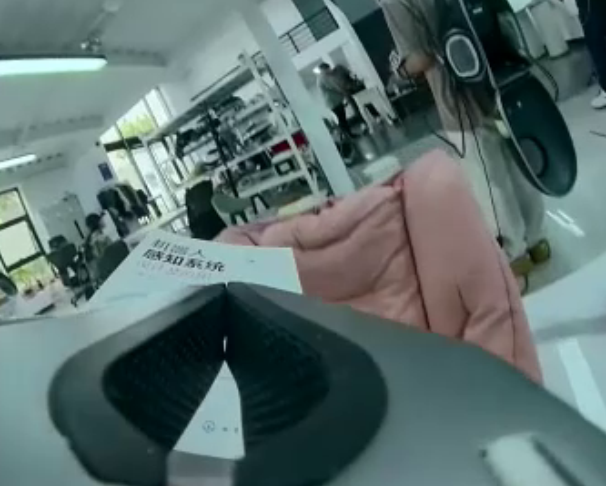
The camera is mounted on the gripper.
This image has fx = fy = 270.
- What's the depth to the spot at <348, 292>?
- around 0.67 m
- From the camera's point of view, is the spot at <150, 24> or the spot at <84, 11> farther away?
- the spot at <150, 24>
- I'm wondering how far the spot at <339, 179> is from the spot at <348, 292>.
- around 2.60 m
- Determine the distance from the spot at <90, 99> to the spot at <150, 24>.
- around 1.65 m
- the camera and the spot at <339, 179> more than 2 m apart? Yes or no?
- yes
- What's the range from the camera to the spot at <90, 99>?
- around 2.75 m
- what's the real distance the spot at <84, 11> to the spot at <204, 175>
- around 2.17 m
